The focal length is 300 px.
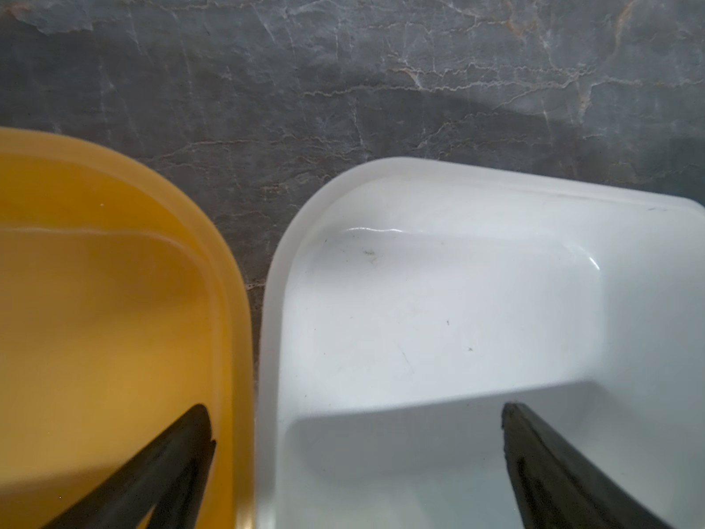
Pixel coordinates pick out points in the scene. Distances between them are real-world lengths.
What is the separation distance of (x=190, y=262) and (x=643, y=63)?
353 millimetres

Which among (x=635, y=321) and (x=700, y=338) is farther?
(x=635, y=321)

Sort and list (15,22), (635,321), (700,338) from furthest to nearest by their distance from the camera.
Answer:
(635,321) > (700,338) > (15,22)

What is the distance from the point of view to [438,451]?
175 mm

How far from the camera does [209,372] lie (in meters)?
0.137

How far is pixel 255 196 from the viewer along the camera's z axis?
0.145 meters

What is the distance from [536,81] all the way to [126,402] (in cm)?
28.9

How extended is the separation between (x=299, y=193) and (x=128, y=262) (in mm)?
80

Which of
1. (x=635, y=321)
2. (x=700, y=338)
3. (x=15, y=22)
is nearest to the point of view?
(x=15, y=22)

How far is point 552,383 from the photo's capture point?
0.657ft

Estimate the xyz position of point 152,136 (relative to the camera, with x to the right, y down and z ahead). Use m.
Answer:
(-0.090, -0.054, 0.131)

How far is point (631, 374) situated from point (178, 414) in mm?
271

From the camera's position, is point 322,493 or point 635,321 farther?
point 635,321

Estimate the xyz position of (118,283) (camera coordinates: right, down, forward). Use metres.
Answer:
(-0.099, 0.007, 0.126)

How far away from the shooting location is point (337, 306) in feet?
0.511

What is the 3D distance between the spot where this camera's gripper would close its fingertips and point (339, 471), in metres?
0.082

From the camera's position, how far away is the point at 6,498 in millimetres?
117

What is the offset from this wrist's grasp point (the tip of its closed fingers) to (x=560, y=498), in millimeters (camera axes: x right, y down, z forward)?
(47, 1, -29)

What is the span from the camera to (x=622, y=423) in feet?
0.643

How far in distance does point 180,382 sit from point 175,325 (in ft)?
0.079

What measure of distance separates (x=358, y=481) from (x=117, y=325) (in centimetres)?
13.8

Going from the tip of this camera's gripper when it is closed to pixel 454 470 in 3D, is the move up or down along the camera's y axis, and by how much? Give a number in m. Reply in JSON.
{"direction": "down", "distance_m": 0.065}

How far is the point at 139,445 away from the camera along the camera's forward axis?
130 mm

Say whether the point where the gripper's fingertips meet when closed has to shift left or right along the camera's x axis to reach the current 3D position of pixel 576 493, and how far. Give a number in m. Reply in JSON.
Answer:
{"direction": "right", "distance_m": 0.048}

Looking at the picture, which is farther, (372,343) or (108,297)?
(372,343)

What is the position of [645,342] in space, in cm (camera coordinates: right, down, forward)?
(18.9, 4.7, 19.2)

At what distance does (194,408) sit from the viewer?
0.092 metres
